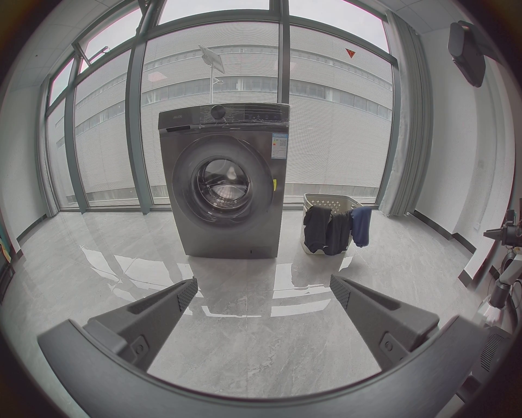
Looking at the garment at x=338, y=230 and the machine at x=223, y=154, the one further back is the garment.
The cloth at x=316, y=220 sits 72.9 centimetres from the camera.
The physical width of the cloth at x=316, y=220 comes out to 11.8 centimetres.
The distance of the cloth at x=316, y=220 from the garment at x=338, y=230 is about 15.1 centimetres.
